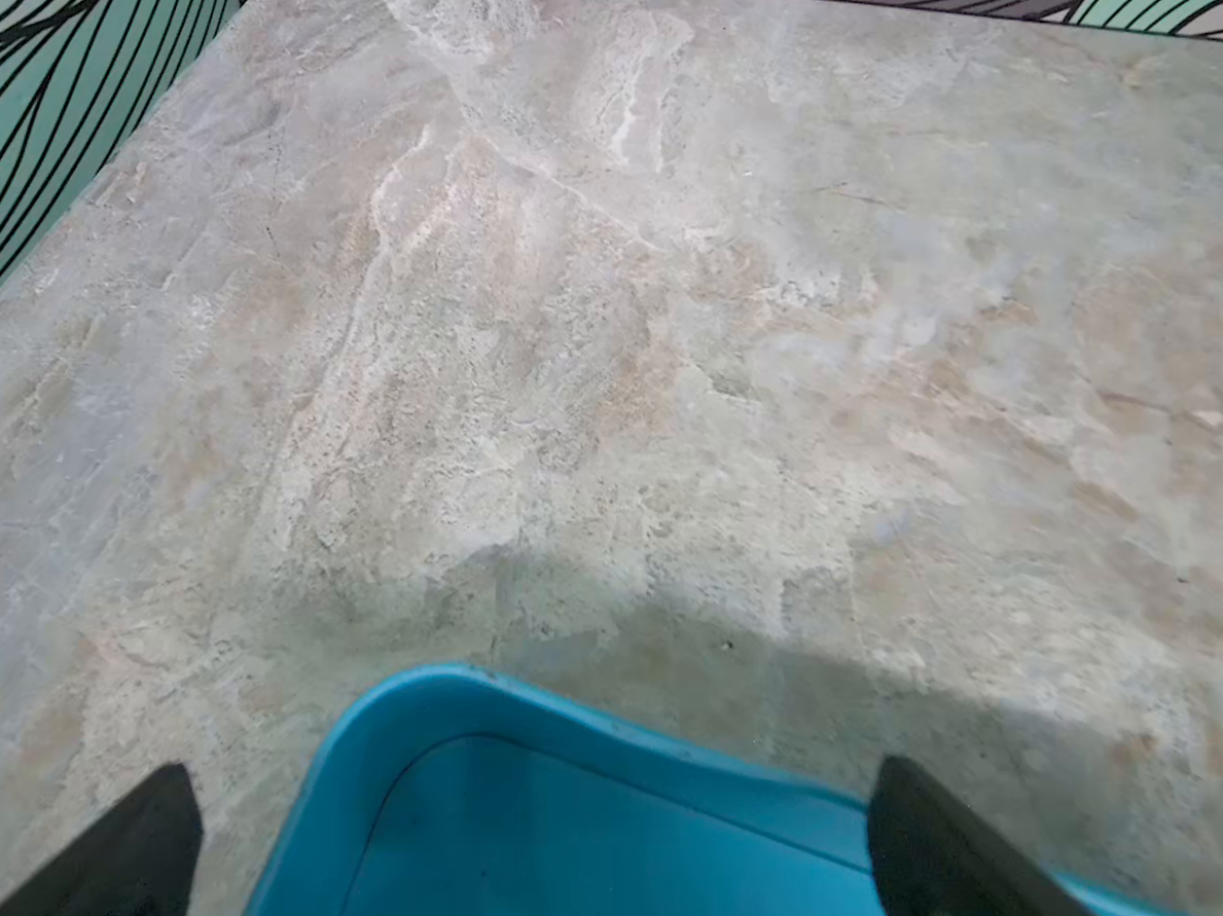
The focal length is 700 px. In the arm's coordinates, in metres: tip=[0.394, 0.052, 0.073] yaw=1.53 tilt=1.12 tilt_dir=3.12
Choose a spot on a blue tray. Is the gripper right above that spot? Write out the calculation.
Blue tray: at (509, 841)
Where the gripper would land: (537, 853)
Offset right in the picture ≈ -0.006 m
Offset up in the picture ≈ 0.003 m
Picture right, in the arm's axes = (cos(yaw), sin(yaw)) = (cos(1.53), sin(1.53)) = (0.041, 0.999)
Picture up, in the arm's axes = (-sin(yaw), cos(yaw)) = (-0.999, 0.041)
Move = offset right × picture right + offset up × picture up = -0.006 × (0.041, 0.999) + 0.003 × (-0.999, 0.041) = (-0.003, -0.006) m
Goal = tip + move = (0.394, 0.052) + (-0.003, -0.006) = (0.391, 0.046) m
Distance to move = √((-0.003)² + (-0.006)²) = 0.007 m
Lined up (within 0.02 m)? 0.007 < 0.02, so yes
